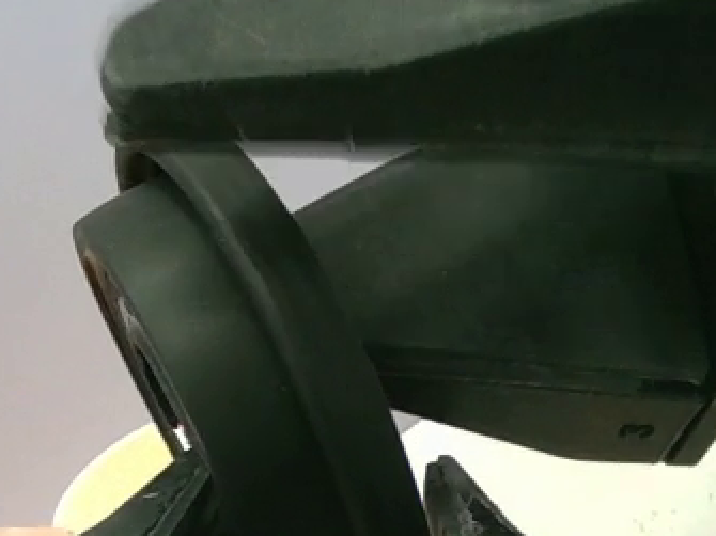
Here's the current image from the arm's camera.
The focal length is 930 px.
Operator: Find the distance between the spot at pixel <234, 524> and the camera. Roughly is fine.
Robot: around 11 centimetres
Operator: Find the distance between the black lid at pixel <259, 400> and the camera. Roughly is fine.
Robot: around 11 centimetres
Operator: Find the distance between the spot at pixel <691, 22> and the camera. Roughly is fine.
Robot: around 9 centimetres
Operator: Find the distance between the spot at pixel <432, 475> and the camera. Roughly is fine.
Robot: around 13 centimetres
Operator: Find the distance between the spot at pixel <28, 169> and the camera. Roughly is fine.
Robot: around 59 centimetres
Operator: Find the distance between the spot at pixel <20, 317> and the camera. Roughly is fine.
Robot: around 61 centimetres
